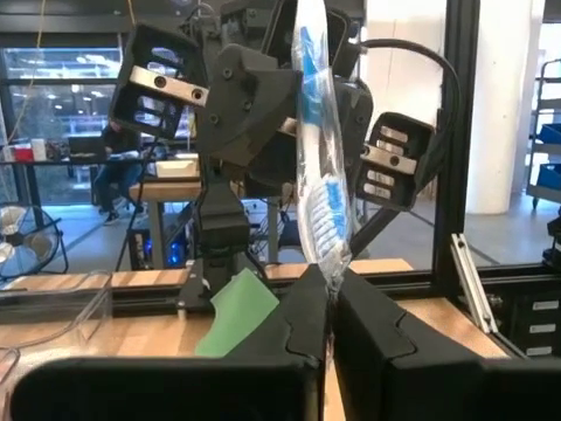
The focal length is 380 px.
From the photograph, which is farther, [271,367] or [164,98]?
[164,98]

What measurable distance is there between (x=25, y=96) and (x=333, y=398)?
477.6 cm

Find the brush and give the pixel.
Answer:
(317, 140)

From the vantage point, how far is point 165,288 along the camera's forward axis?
630 millimetres

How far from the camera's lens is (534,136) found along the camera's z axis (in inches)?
159.12

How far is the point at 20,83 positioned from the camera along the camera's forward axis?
4041mm

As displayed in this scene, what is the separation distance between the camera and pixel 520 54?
11.751 feet

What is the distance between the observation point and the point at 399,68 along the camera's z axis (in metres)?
4.082

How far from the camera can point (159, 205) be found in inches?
74.92

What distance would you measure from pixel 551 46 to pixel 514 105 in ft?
3.594

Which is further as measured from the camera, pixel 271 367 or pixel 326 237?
pixel 326 237

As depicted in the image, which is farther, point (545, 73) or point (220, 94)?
point (545, 73)

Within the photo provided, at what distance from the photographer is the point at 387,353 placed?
0.059 meters

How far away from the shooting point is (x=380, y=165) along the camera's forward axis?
23.7 cm

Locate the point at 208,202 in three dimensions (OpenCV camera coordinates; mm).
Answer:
(-103, -11, 549)

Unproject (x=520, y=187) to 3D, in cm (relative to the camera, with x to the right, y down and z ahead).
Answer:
(273.9, -25.9, 417.1)

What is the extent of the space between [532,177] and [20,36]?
18.550 ft

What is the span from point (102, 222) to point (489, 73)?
408.2cm
